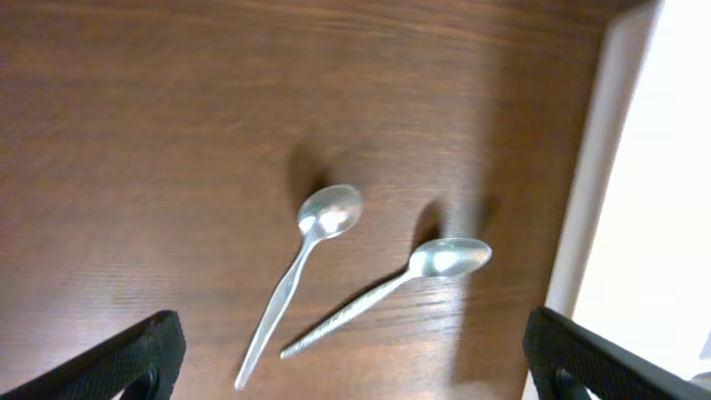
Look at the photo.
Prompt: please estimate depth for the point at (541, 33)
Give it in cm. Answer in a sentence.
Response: The scene depth at the point at (541, 33) is 17.9cm.

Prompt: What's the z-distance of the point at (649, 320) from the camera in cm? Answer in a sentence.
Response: The estimated depth of the point at (649, 320) from the camera is 22.6cm.

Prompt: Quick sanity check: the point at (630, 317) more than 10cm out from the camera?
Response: Yes.

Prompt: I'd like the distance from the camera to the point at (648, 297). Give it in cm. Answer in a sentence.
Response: From the viewpoint of this photo, the point at (648, 297) is 22.5cm away.

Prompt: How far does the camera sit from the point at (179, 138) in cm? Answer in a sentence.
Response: The camera is separated from the point at (179, 138) by 16.1cm.

